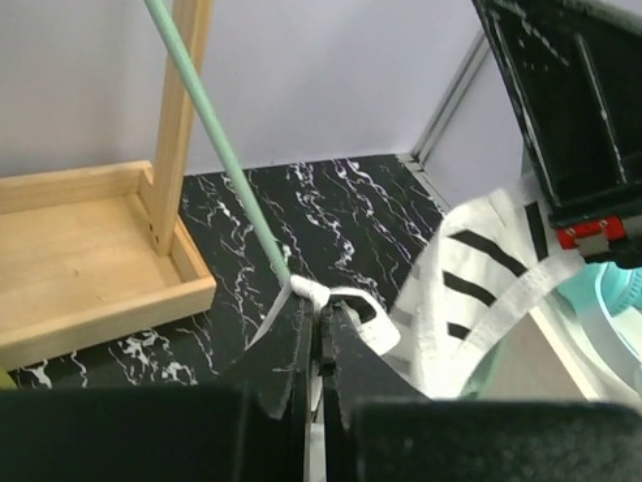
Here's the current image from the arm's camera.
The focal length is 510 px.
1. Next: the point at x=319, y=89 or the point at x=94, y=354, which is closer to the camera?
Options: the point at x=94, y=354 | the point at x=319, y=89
the point at x=94, y=354
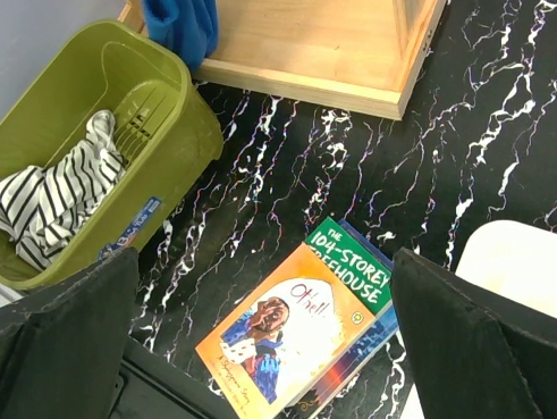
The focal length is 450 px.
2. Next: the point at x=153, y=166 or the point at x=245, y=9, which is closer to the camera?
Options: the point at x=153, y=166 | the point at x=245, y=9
the point at x=153, y=166
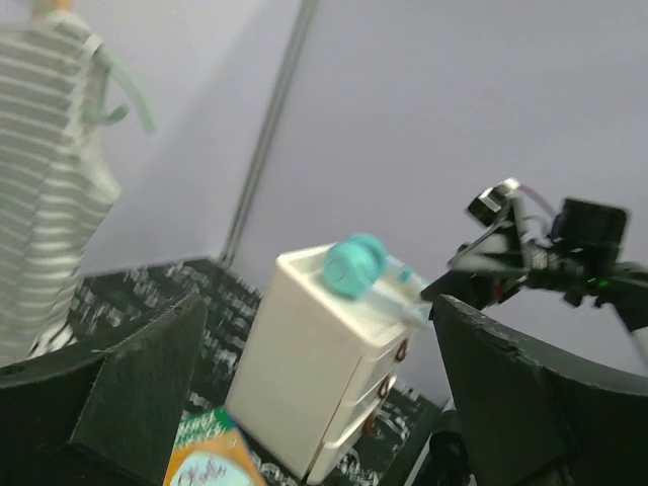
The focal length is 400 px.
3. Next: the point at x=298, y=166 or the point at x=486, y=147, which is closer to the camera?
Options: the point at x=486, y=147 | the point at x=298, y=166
the point at x=486, y=147
